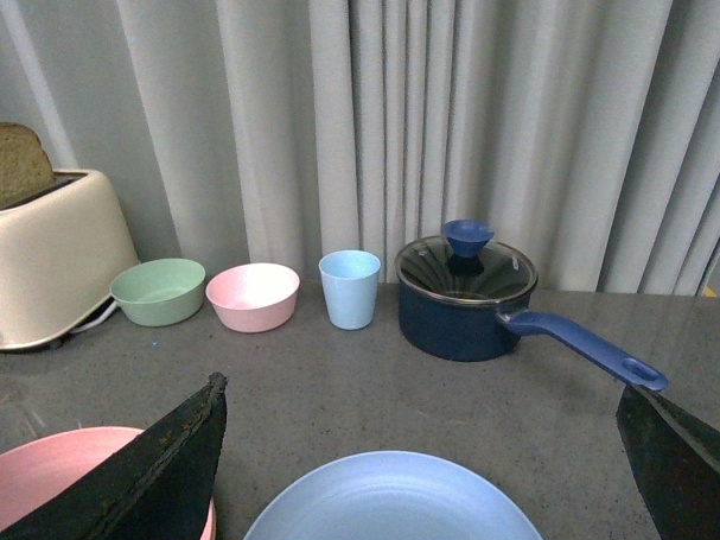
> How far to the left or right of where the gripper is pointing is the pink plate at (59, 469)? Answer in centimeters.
28cm left
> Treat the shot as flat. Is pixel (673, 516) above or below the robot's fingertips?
below
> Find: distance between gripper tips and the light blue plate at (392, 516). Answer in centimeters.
31cm
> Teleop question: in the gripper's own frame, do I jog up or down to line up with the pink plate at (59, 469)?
down
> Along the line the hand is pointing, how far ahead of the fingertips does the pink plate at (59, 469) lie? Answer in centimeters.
19cm
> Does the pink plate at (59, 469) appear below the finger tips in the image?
yes
